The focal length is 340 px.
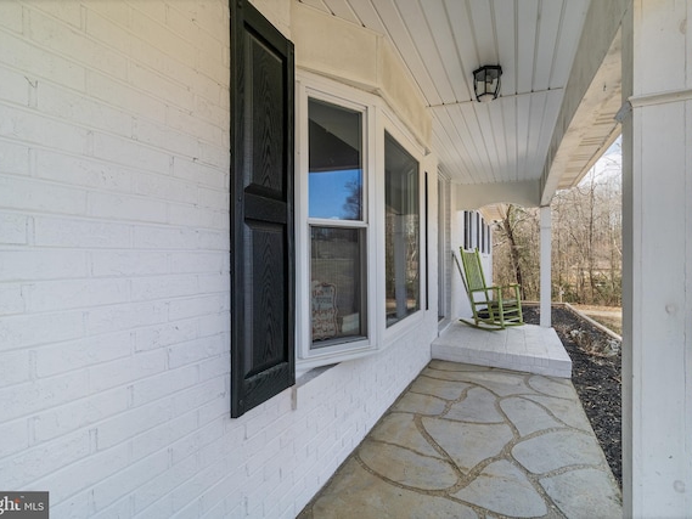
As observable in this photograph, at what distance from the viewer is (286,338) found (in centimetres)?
159

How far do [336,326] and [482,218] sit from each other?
7.87 meters

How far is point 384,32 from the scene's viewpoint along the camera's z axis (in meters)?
2.06

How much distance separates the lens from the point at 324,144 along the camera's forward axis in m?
1.98

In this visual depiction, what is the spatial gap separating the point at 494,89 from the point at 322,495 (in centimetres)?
288

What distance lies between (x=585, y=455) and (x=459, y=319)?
3.69 metres

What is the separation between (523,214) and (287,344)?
39.0ft

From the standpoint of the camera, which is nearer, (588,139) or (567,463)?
(567,463)

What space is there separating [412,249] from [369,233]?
1.21 meters

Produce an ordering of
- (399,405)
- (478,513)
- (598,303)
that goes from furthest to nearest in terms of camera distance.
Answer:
(598,303) > (399,405) > (478,513)

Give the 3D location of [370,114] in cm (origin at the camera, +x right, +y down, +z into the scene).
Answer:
(15, -90, 213)

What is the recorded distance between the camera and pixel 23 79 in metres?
0.80

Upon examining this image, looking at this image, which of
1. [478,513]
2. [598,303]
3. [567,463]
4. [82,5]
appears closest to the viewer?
[82,5]

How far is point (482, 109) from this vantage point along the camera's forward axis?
122 inches

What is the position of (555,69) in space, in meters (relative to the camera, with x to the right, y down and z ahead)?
(1.47, -1.33, 2.37)

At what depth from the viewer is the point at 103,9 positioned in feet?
3.12

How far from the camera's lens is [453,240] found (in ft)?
18.9

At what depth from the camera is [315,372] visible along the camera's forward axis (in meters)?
1.99

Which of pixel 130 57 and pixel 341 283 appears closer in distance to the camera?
pixel 130 57

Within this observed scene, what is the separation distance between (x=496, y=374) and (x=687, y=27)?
3.56 metres

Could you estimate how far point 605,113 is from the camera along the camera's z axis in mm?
2516

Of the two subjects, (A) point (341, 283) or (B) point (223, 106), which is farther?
(A) point (341, 283)

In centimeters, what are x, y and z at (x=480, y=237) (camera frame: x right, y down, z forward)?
(343, -55, 862)
